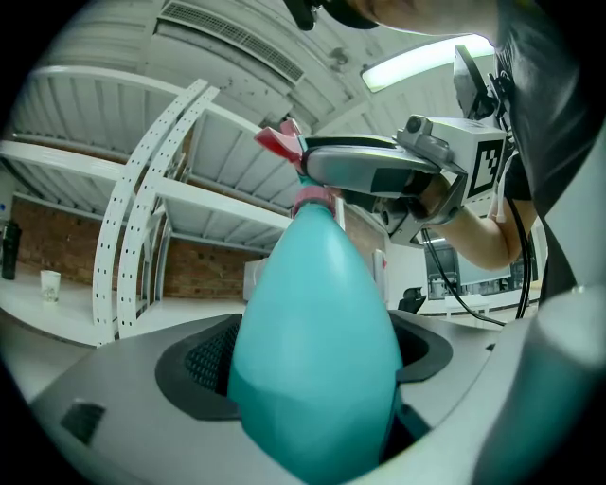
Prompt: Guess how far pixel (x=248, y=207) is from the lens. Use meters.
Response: 0.484

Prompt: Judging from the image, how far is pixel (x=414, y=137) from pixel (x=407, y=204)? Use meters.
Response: 0.066

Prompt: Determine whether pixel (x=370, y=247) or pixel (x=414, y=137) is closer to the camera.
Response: pixel (x=414, y=137)

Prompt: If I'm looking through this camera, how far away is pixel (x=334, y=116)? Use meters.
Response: 1.211

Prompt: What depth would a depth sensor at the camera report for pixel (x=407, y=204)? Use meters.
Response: 0.130

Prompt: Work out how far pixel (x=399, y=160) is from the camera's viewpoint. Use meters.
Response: 0.079

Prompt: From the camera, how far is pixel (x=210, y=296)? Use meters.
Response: 0.855

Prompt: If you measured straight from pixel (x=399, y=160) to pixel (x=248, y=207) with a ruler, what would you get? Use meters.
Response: 0.494

